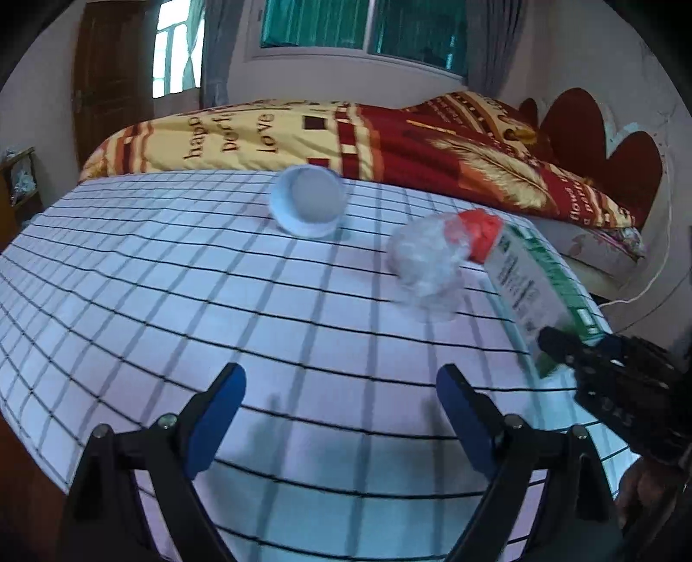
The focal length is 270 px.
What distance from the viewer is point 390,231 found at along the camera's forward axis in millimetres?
321

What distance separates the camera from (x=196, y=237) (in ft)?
0.899

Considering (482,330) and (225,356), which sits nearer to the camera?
(225,356)

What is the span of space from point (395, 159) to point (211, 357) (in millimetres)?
462

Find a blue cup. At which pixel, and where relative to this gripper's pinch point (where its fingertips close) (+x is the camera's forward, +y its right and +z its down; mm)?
[308,201], offset (153, -33, -140)

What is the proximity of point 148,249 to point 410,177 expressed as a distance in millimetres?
452

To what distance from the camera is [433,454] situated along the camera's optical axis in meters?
0.129

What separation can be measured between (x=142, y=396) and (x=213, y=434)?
0.104 meters

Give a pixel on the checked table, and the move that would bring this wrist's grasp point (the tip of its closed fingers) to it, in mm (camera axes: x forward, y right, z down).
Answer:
[173, 277], offset (90, -159, -52)

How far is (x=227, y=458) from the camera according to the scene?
11.8 cm

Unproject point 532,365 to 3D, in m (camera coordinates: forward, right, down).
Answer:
(0.180, 0.171, 0.061)

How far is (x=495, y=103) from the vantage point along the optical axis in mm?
1028

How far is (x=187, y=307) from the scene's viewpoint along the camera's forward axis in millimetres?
196

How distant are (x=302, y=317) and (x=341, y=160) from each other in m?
0.376

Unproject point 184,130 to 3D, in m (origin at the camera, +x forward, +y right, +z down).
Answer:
(0.452, -0.361, -0.386)

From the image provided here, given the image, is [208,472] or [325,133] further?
[325,133]

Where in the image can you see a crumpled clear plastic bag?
(426,260)

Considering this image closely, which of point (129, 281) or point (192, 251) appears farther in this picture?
point (192, 251)

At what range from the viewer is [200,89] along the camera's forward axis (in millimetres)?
1359

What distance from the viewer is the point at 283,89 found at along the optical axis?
145.6 centimetres
